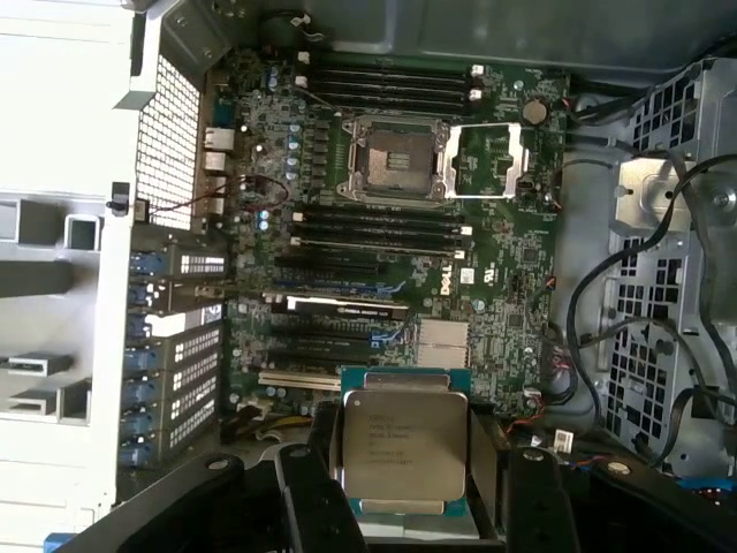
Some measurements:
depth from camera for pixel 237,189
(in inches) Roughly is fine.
The depth is 16 in.
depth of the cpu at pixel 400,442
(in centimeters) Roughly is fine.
About 16 cm from the camera.
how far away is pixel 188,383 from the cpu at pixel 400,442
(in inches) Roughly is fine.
Best guess: 9 in.
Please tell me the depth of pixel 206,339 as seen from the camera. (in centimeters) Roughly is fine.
About 37 cm from the camera.
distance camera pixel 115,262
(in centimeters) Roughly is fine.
26 cm from the camera.
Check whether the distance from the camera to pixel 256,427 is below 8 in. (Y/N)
N.
